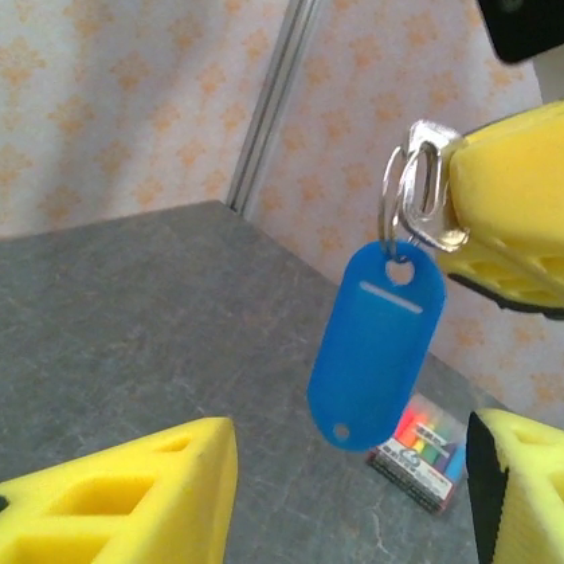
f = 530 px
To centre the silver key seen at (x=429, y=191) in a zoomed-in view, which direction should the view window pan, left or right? Right
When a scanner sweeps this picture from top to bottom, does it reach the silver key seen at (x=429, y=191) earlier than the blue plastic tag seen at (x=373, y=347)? Yes
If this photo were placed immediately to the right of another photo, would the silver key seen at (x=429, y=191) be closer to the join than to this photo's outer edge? No
